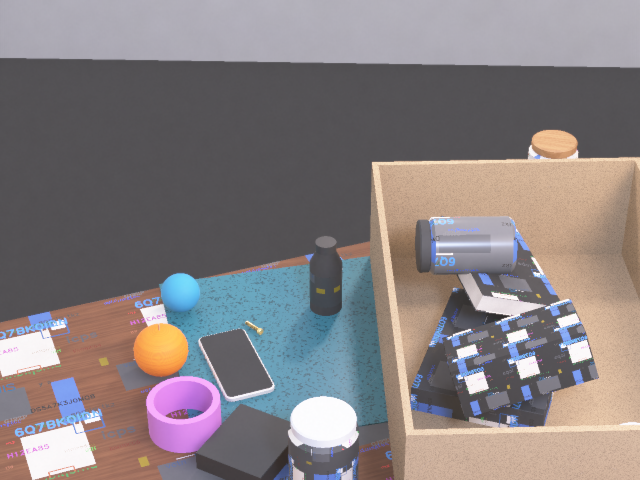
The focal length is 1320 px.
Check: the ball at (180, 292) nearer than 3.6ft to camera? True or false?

False.

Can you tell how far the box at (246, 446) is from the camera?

5.4ft.

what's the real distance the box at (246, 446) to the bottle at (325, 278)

1.1ft.

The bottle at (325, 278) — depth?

6.2ft.

